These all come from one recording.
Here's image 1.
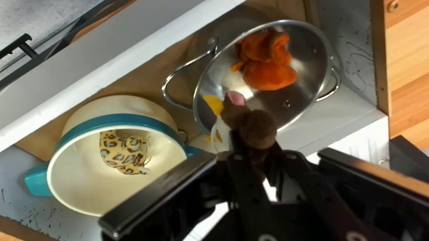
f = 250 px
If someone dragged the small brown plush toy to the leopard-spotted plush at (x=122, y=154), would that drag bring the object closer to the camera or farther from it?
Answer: Farther.
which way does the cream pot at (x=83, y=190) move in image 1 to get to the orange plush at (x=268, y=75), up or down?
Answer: Up.
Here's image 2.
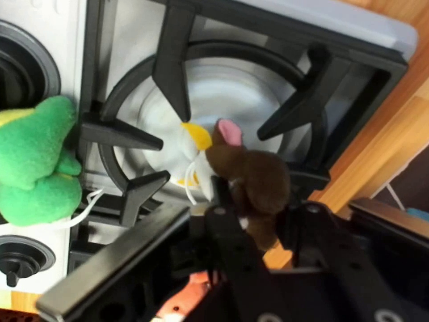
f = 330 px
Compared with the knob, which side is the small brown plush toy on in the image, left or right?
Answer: Right.
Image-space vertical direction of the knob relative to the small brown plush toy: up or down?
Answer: Down.
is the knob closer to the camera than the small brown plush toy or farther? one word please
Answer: Farther.
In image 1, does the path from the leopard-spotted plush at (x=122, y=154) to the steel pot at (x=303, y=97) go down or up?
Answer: Up.
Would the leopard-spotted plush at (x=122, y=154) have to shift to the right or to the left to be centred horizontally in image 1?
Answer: Right.
